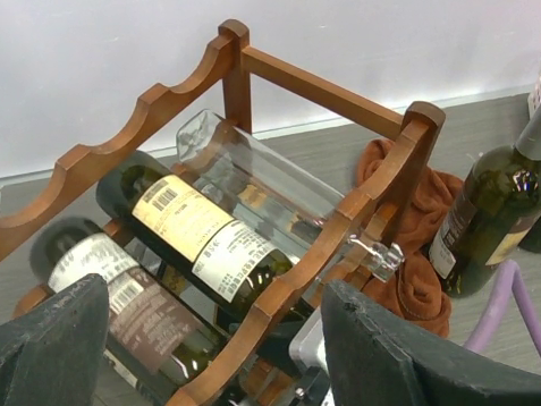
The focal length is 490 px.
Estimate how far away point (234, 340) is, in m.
0.32
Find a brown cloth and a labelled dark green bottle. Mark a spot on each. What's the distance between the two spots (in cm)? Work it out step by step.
Brown cloth: pixel (410, 295), depth ≈ 55.0 cm
Labelled dark green bottle: pixel (222, 255), depth ≈ 42.3 cm
Offset in the image plane ≈ 21.8 cm
Depth offset = 55.0 - 42.3 = 12.7 cm
Total distance = sqrt(offset in the image plane^2 + depth offset^2) = sqrt(21.8^2 + 12.7^2) = 25.2 cm
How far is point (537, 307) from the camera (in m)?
0.57
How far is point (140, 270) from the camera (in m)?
0.42
